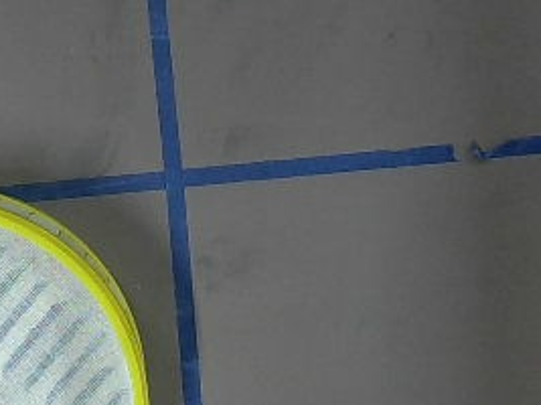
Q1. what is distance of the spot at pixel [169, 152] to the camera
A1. 50.7 centimetres.

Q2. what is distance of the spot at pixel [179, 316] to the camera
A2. 51.6 centimetres.

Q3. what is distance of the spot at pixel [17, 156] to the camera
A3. 49.5 centimetres.

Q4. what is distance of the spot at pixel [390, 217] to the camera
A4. 52.8 centimetres.

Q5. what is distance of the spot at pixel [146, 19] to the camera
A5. 49.9 centimetres.

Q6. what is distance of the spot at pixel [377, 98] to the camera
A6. 52.1 centimetres.

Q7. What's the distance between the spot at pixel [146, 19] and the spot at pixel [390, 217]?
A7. 17.2 centimetres.

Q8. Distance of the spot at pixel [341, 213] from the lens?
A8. 52.4 centimetres.

